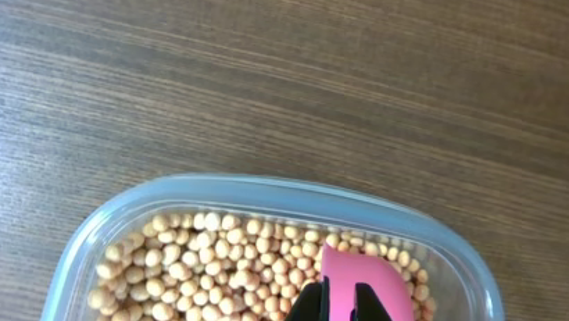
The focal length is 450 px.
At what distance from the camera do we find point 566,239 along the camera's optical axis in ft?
0.781

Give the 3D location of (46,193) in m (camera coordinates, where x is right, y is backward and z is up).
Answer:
(-0.115, -0.235, -0.016)

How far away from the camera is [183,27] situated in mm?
248

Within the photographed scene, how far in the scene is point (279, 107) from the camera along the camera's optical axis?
0.243m

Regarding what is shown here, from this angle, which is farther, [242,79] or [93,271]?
[242,79]

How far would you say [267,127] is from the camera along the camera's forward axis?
24.2 cm

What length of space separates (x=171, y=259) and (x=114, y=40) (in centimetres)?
12.9

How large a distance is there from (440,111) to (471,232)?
0.226ft

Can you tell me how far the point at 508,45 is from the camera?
251mm

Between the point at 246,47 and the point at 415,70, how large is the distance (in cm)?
9.6

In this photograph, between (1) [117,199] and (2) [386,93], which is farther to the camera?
(2) [386,93]

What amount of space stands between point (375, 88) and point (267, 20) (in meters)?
0.071

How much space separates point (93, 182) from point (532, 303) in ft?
0.782

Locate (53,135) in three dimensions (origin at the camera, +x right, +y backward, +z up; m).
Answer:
(-0.114, -0.239, 0.013)

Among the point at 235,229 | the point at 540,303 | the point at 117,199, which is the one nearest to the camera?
the point at 117,199

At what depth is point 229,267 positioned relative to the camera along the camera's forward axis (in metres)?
0.187

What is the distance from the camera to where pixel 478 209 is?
0.783ft

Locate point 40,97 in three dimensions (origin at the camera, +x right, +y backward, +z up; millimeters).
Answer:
(-122, -241, 32)

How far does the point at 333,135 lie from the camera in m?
0.242

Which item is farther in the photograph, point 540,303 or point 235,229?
point 540,303

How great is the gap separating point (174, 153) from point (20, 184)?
0.074 m

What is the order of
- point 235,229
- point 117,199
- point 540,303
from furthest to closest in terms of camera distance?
point 540,303, point 235,229, point 117,199

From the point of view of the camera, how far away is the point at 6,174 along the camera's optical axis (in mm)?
236
